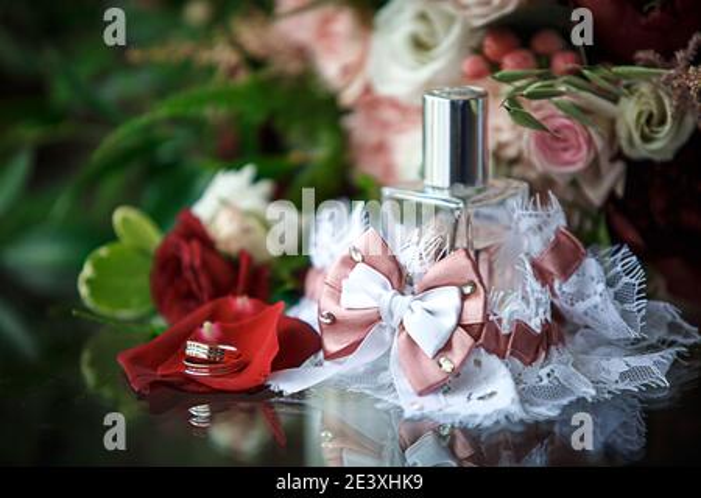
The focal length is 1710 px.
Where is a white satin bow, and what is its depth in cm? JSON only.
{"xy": [405, 308], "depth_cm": 59.3}
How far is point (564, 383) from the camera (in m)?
0.59
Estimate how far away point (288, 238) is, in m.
0.72
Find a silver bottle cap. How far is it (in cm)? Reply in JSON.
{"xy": [455, 137], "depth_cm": 61.4}
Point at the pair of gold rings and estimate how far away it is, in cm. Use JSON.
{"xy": [211, 358], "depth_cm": 61.0}
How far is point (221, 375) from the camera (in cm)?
61.1
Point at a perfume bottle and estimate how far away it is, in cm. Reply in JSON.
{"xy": [452, 190], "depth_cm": 62.2}
